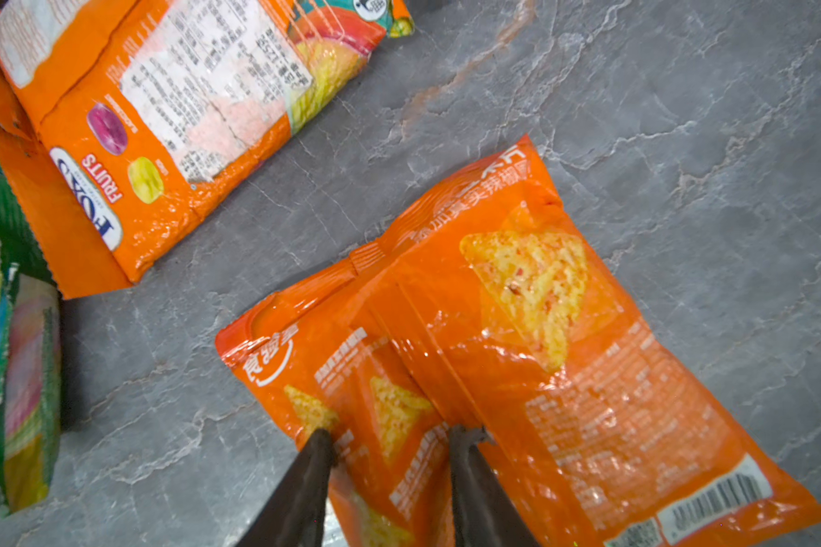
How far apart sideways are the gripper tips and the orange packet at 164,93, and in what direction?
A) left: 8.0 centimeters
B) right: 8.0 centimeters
A
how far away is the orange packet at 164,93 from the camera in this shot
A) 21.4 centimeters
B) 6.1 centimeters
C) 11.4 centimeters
C
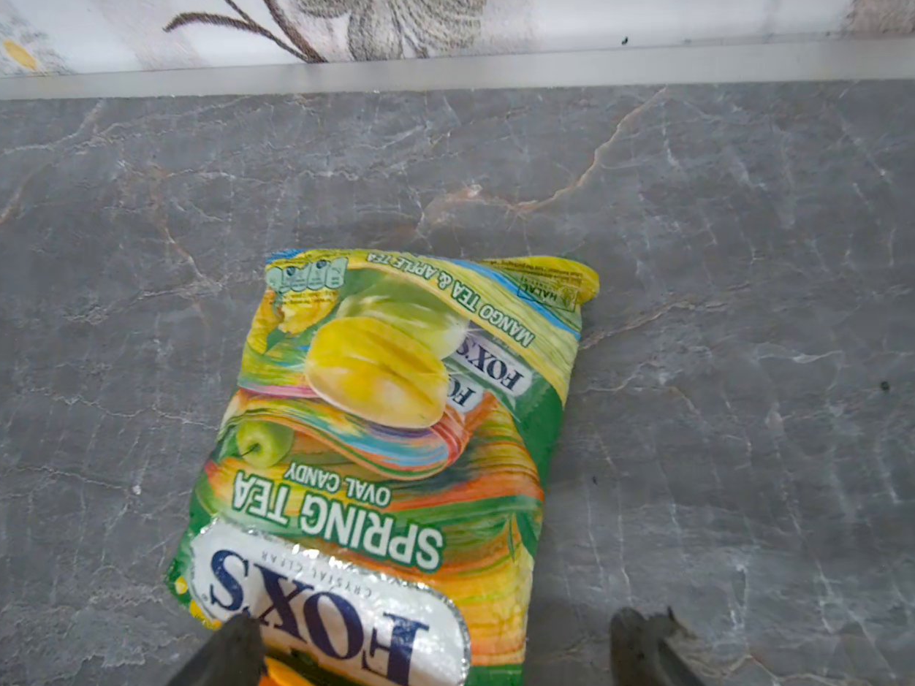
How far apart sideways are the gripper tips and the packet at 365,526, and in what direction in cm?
left: 1.8 centimeters
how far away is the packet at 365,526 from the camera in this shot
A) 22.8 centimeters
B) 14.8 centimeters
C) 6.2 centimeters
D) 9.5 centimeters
B
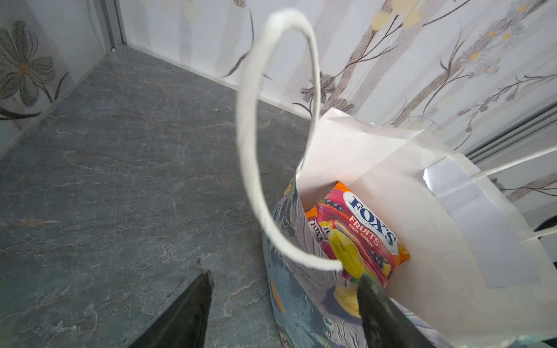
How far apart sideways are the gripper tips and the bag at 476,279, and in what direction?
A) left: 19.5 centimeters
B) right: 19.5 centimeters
B
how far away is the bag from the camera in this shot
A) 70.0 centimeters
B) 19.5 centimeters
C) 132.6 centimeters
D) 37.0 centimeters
B
